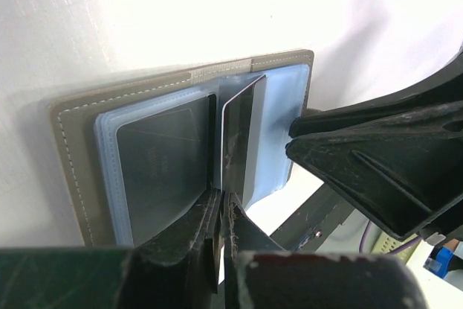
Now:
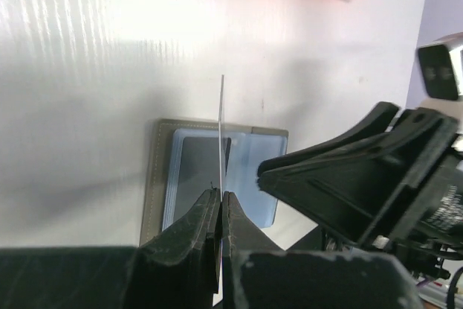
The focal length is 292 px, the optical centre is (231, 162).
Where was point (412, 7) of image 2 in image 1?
out of view
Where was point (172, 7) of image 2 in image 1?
out of view
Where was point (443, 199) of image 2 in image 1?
out of view
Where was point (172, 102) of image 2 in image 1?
[71, 65]
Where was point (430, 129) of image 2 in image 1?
out of view
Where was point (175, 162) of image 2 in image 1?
[112, 171]
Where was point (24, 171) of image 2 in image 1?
out of view
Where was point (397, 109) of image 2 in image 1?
out of view
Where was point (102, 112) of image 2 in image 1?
out of view
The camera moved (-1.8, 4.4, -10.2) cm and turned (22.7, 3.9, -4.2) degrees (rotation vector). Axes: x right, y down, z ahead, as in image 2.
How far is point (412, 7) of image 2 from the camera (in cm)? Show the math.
In image 1: out of view, so can't triangulate
Depth by eye ≈ 52.7 cm
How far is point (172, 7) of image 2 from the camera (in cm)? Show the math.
In image 1: out of view, so can't triangulate
Depth by eye ≈ 18.4 cm
